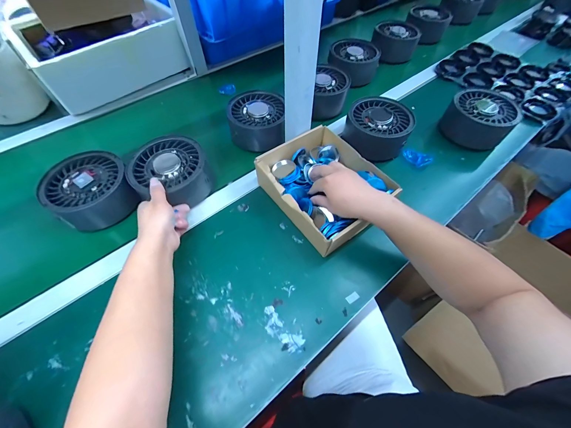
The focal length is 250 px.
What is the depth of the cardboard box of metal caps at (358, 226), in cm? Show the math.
Edges: (288, 140), (365, 228)
Actual size: about 22.2 cm
Size in the image = sqrt((365 - 288)^2 + (228 - 140)^2) = 117 px
Distance from the camera = focal length * actual size / size in the image = 250 * 22.2 / 117 = 47.4 cm
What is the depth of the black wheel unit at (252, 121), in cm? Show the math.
Edges: (255, 90), (255, 152)
Actual size: about 14.5 cm
Size in the image = 152 - 90 = 62 px
Distance from the camera = focal length * actual size / size in the image = 250 * 14.5 / 62 = 58.5 cm
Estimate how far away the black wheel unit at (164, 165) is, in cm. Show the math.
Edges: (125, 171), (212, 172)
Actual size: about 17.0 cm
Size in the image = sqrt((212 - 125)^2 + (172 - 171)^2) = 87 px
Distance from the camera = focal length * actual size / size in the image = 250 * 17.0 / 87 = 48.9 cm
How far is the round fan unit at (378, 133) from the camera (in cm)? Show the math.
Edges: (395, 100), (364, 157)
Actual size: about 14.9 cm
Size in the image = sqrt((395 - 364)^2 + (157 - 100)^2) = 65 px
Distance from the camera = focal length * actual size / size in the image = 250 * 14.9 / 65 = 57.3 cm
